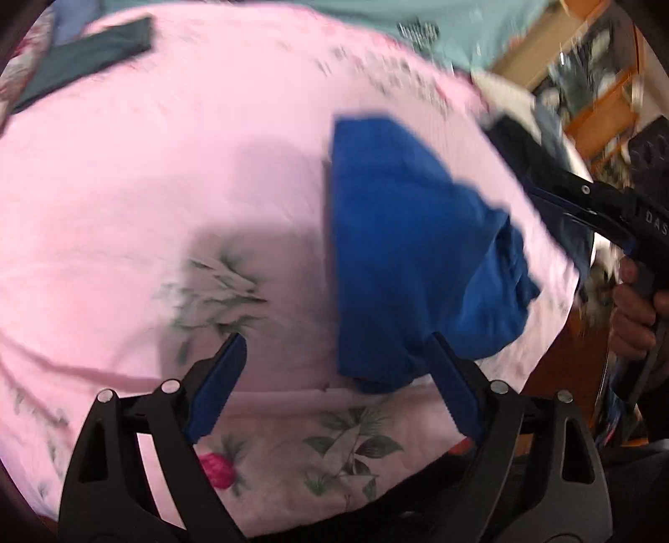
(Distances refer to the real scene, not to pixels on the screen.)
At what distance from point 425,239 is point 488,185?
0.338 m

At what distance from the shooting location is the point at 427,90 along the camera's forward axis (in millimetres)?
448

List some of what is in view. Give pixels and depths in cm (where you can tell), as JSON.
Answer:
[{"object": "pink floral sheet", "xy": [167, 167], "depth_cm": 17.5}, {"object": "blue pants", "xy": [414, 255], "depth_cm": 15.8}, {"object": "dark folded garment", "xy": [84, 59]}]

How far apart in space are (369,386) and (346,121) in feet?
0.689

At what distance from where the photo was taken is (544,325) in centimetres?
27.8

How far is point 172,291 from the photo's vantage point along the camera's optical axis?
0.144 metres

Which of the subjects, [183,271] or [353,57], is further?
[353,57]

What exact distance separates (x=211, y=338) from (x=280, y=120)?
0.226 meters

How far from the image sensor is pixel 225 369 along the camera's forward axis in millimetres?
86

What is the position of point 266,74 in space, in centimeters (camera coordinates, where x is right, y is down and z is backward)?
(-9.0, -25.6, -26.7)

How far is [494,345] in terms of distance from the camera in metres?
0.162

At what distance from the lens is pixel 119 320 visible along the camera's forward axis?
12.1cm

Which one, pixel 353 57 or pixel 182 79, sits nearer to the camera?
pixel 182 79

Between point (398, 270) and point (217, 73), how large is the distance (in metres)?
0.326

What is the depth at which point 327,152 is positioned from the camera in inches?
9.74

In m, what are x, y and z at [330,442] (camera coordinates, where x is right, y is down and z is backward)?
(-0.002, 0.111, -0.133)

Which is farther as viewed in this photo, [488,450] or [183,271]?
[183,271]

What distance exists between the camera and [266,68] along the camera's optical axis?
0.894 ft
